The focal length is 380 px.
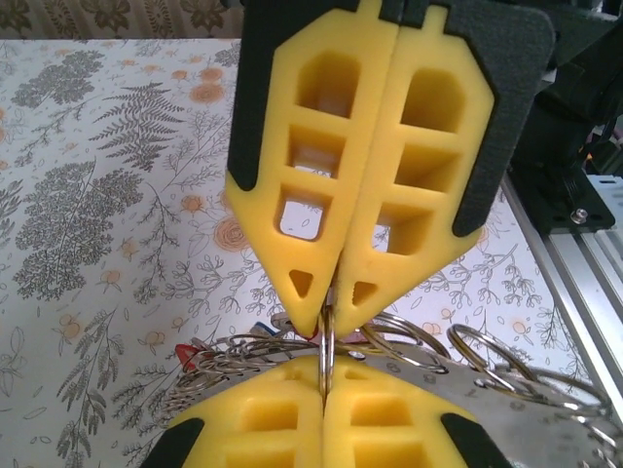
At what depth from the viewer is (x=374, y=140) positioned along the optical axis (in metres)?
0.071

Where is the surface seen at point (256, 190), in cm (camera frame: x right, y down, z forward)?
(-1.1, -0.9, 7.4)

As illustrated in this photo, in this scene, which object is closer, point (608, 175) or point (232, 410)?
point (232, 410)

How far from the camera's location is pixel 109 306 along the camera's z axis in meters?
0.288

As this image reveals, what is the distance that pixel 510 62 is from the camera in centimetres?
6.6

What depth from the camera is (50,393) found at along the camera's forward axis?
249 mm

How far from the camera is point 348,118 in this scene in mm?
71

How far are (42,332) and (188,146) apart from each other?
216 millimetres

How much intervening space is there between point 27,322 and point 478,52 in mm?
337

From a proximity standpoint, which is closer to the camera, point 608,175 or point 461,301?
point 461,301

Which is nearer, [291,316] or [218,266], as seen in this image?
[291,316]

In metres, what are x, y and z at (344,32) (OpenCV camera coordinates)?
(0.005, -0.035, 0.065)

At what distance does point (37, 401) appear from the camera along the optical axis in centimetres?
24.6

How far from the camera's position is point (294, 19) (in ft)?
0.213

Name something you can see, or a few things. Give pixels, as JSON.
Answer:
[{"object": "keyring", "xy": [409, 341]}, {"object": "red key", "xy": [185, 353]}]

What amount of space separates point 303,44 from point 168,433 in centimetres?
6.9

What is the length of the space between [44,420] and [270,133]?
0.895 ft

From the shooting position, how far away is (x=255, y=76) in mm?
69
